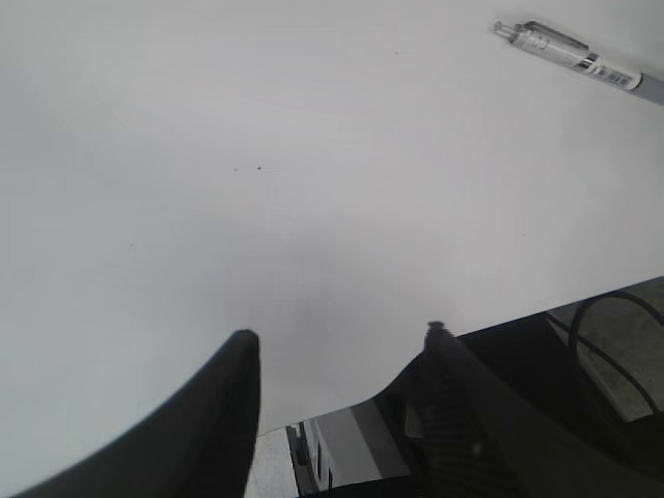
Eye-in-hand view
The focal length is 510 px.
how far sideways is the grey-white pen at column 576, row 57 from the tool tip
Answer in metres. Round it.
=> Right 0.14 m
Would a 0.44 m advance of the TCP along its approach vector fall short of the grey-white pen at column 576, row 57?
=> No
